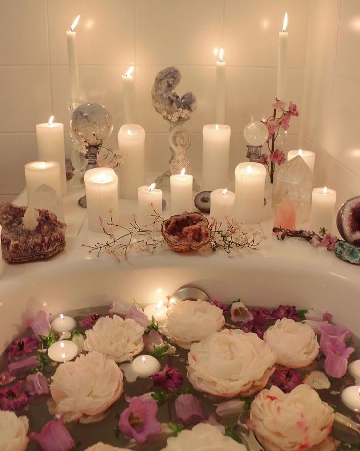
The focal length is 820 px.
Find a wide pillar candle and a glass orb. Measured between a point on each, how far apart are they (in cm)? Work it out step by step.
Wide pillar candle: at (53, 146), depth ≈ 168.4 cm
Glass orb: at (91, 124), depth ≈ 157.9 cm
Offset across the image ≈ 9.5 cm
Depth offset = 168.4 - 157.9 = 10.5 cm
Total distance = sqrt(offset across the image^2 + depth offset^2) = sqrt(9.5^2 + 10.5^2) = 14.2 cm
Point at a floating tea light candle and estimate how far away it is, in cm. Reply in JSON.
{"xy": [62, 351], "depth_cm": 131.2}
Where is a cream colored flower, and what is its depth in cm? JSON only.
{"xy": [230, 363], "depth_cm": 124.3}
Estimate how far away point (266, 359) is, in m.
1.259
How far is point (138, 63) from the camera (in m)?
1.774
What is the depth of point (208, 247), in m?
1.449
